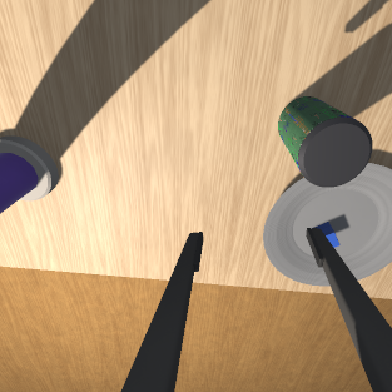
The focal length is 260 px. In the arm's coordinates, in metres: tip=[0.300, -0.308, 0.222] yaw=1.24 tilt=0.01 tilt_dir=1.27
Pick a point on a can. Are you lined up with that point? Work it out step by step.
Can: pixel (324, 141)
Where the gripper would land: (242, 142)
Error right in the image ≈ 0.067 m
Error up in the image ≈ 0.036 m
Image right, in the arm's axes = (cos(yaw), sin(yaw)) = (cos(1.24), sin(1.24)) = (0.325, 0.946)
Image up, in the arm's axes = (-sin(yaw), cos(yaw)) = (-0.946, 0.325)
Move = error right × image right + error up × image up = 0.067 × (0.325, 0.946) + 0.036 × (-0.946, 0.325) = (-0.012, 0.075) m
New position = tip + move = (0.300, -0.308) + (-0.012, 0.075) = (0.288, -0.233) m
Distance to move = √((-0.012)² + 0.075²) = 0.076 m
Lined up (within 0.02 m)? 0.076 ≥ 0.02, so no
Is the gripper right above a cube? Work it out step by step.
Cube: pixel (329, 233)
Where the gripper would land: (242, 142)
Error right in the image ≈ 0.127 m
Error up in the image ≈ -0.136 m
Image right, in the arm's axes = (cos(yaw), sin(yaw)) = (cos(1.24), sin(1.24)) = (0.325, 0.946)
Image up, in the arm's axes = (-sin(yaw), cos(yaw)) = (-0.946, 0.325)
Move = error right × image right + error up × image up = 0.127 × (0.325, 0.946) + (-0.136) × (-0.946, 0.325) = (0.170, 0.076) m
New position = tip + move = (0.300, -0.308) + (0.170, 0.076) = (0.470, -0.232) m
Distance to move = √(0.170² + 0.076²) = 0.186 m
Lined up (within 0.02 m)? 0.186 ≥ 0.02, so no
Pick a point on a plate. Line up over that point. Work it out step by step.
Plate: pixel (357, 221)
Where the gripper would land: (242, 142)
Error right in the image ≈ 0.181 m
Error up in the image ≈ -0.135 m
Image right, in the arm's axes = (cos(yaw), sin(yaw)) = (cos(1.24), sin(1.24)) = (0.325, 0.946)
Image up, in the arm's axes = (-sin(yaw), cos(yaw)) = (-0.946, 0.325)
Move = error right × image right + error up × image up = 0.181 × (0.325, 0.946) + (-0.135) × (-0.946, 0.325) = (0.187, 0.127) m
New position = tip + move = (0.300, -0.308) + (0.187, 0.127) = (0.487, -0.181) m
Distance to move = √(0.187² + 0.127²) = 0.226 m
Lined up to begin with (within 0.02 m)? 0.226 ≥ 0.02, so no
